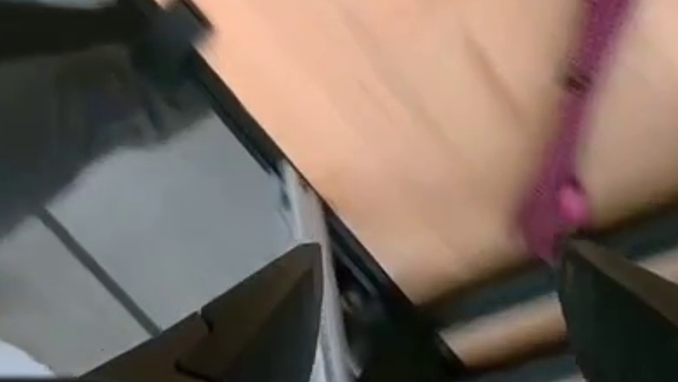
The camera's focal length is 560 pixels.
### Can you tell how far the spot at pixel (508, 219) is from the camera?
11.6 in

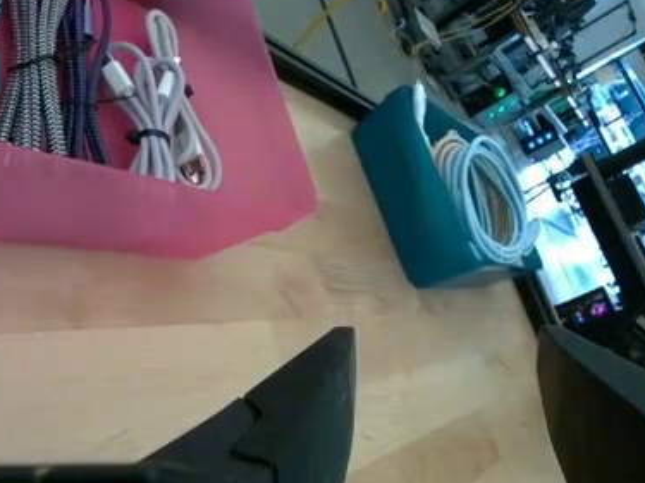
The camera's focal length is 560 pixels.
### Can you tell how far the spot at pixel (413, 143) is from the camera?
19.2 in

